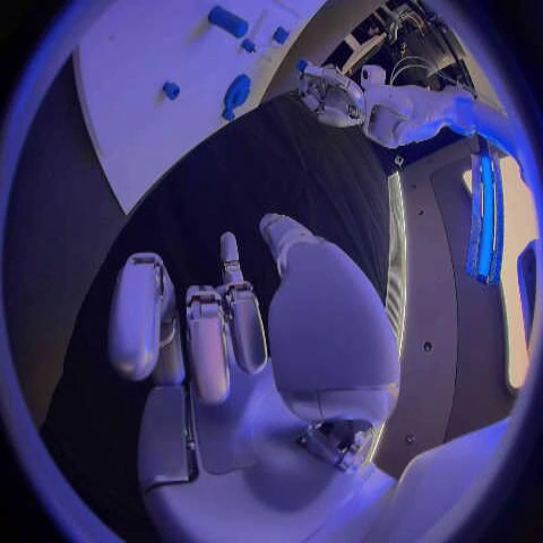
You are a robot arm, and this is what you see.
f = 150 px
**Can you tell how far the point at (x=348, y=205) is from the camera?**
From the look of it, the point at (x=348, y=205) is 113.0 cm from the camera.

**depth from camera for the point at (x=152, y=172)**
The distance between the lens and the point at (x=152, y=172) is 17.1 cm.

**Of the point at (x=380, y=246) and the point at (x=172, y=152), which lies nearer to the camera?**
Between the point at (x=380, y=246) and the point at (x=172, y=152), the one closer to the camera is the point at (x=172, y=152).

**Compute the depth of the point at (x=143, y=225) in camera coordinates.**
From the look of it, the point at (x=143, y=225) is 19.7 cm from the camera.

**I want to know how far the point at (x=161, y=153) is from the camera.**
The estimated depth of the point at (x=161, y=153) from the camera is 16.4 cm.

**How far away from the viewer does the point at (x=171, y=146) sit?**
From where the picture was taken, the point at (x=171, y=146) is about 17.5 cm away.

